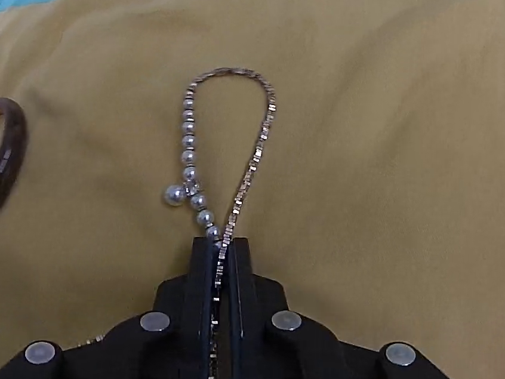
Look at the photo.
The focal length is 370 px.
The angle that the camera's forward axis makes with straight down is 25 degrees.
